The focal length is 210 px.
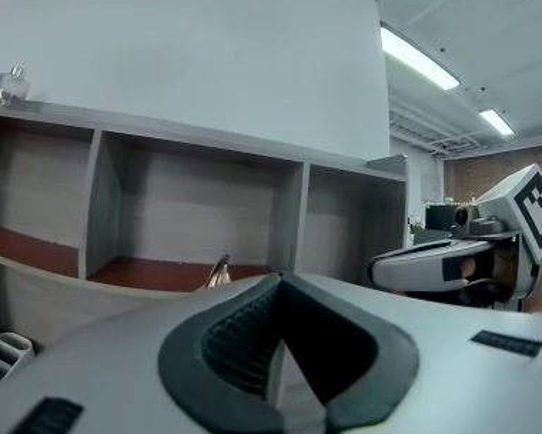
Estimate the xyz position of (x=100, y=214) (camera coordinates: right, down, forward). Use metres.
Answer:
(-0.258, 0.007, 0.281)

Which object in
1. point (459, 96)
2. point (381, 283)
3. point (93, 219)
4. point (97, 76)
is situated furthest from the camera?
point (459, 96)

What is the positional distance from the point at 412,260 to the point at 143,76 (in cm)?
54.6

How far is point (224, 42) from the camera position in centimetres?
39.7

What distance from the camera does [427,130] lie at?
340.6 cm

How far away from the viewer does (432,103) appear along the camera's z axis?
247.6 cm

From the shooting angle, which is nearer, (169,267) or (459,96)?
(169,267)

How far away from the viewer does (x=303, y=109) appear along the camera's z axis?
1.560ft

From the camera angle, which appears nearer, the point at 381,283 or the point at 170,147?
the point at 381,283

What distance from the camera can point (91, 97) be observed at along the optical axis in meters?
0.324

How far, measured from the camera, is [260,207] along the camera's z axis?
1.502ft

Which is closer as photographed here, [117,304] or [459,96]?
[117,304]

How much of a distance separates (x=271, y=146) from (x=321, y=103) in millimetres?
194

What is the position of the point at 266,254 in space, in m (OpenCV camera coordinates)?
(-0.011, 0.082, 0.471)

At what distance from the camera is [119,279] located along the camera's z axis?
0.939ft

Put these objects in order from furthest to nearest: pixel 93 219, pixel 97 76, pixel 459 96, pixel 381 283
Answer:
1. pixel 459 96
2. pixel 97 76
3. pixel 93 219
4. pixel 381 283

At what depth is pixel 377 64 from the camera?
1.790ft

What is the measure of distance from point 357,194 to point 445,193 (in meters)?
5.361

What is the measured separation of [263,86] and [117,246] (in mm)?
463

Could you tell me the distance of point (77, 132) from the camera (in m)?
0.253

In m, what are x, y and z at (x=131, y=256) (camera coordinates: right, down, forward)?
(-0.267, 0.085, 0.383)

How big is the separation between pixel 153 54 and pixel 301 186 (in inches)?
17.01

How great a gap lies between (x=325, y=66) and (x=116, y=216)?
2.025ft
